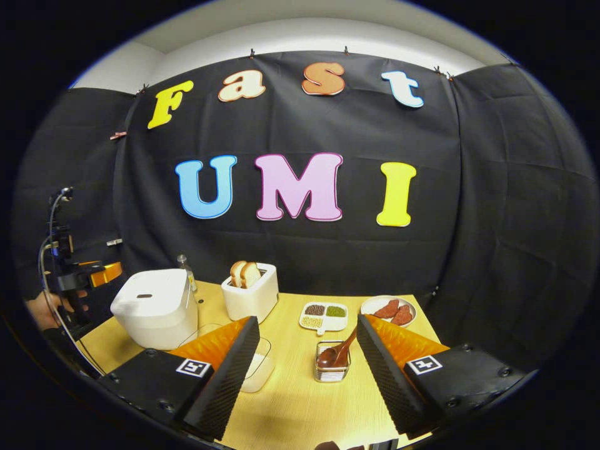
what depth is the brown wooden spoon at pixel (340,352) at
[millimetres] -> 354 mm from the camera.
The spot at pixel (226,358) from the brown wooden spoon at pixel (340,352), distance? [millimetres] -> ~387 mm
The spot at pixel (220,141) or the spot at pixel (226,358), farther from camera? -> The spot at pixel (220,141), it's more distant.
